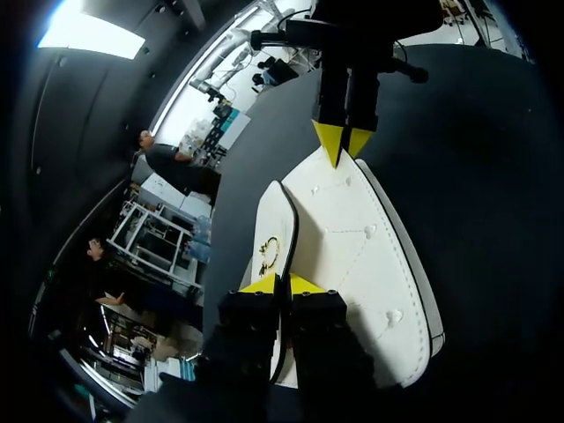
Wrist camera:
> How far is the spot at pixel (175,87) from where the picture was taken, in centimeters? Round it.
Looks like 402 cm.
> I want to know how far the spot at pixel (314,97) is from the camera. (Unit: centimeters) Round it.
44 cm, roughly.
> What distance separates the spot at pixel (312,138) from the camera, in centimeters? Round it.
Close to 33 cm.
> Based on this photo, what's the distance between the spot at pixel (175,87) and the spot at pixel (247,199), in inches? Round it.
234 in or so.
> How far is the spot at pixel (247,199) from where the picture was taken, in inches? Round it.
I'd say 18 in.
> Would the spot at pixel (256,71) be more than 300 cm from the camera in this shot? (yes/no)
Yes.
